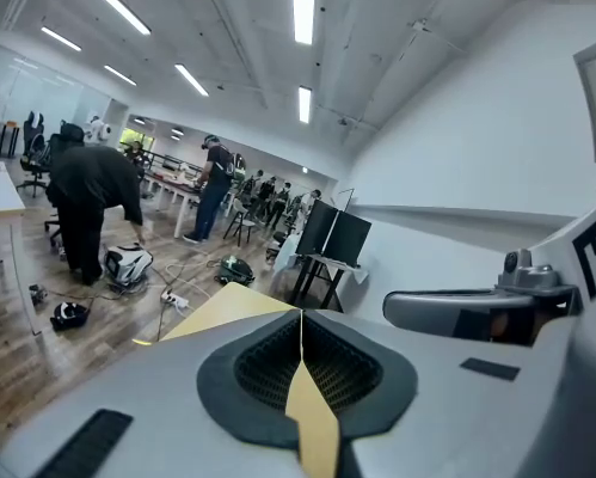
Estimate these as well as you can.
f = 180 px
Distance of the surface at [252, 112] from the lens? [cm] Roughly 429.0 cm from the viewpoint.
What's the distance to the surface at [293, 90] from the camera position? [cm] About 314.7 cm.
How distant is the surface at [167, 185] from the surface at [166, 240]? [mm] I get 820 mm.
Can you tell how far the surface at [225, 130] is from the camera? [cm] About 439.8 cm from the camera.
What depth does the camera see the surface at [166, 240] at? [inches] 89.0 in.
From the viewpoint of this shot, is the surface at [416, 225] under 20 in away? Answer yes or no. No
